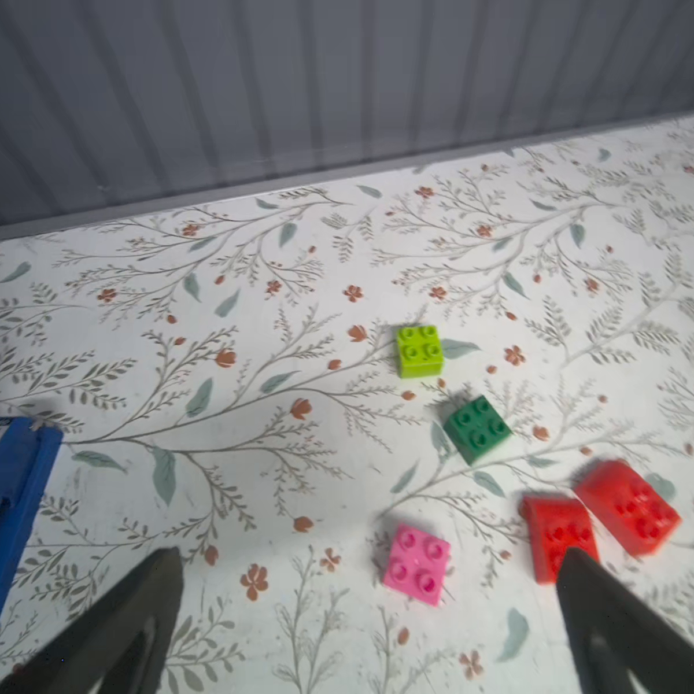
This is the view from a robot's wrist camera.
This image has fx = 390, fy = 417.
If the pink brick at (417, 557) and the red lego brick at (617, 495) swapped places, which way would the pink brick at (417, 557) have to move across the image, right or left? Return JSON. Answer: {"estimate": "right"}
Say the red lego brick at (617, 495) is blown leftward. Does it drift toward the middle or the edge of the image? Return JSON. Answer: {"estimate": "the middle"}
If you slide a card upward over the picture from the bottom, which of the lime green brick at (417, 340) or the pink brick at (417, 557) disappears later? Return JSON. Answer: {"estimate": "the lime green brick"}
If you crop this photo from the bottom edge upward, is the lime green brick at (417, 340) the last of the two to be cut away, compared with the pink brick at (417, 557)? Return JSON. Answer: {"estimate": "yes"}
